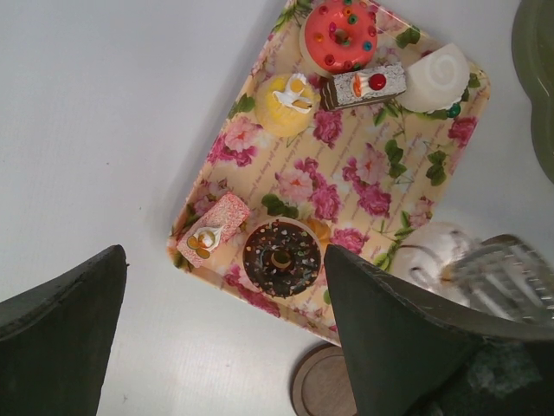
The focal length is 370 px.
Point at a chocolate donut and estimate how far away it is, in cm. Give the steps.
Position in the image: (282, 255)
Opposite edges: (254, 230), (309, 285)
Apparent span = √((309 − 254)² + (285 − 230)²) = 78 px
Actual span ≈ 6.5 cm
Distance = focal length × actual span ÷ apparent span = 370 × 6.5 ÷ 78 = 30.8 cm
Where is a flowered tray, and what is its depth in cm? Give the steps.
Position in the image: (353, 178)
Opposite edges: (228, 116), (430, 218)
Apparent span = √((430 − 228)² + (218 − 116)²) = 226 px
Actual span ≈ 21.6 cm
Distance = focal length × actual span ÷ apparent span = 370 × 21.6 ÷ 226 = 35.4 cm
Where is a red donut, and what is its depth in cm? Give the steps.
Position in the image: (338, 36)
Opposite edges: (299, 38), (376, 38)
Apparent span = 376 − 299 = 77 px
Actual span ≈ 6.6 cm
Distance = focal length × actual span ÷ apparent span = 370 × 6.6 ÷ 77 = 31.7 cm
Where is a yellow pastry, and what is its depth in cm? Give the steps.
Position in the image: (287, 99)
Opposite edges: (255, 105), (318, 105)
Apparent span = 318 − 255 = 63 px
Actual span ≈ 5.3 cm
Distance = focal length × actual span ÷ apparent span = 370 × 5.3 ÷ 63 = 31.1 cm
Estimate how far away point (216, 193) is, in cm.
33.8
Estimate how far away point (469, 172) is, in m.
0.369
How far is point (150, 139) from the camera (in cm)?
33.2
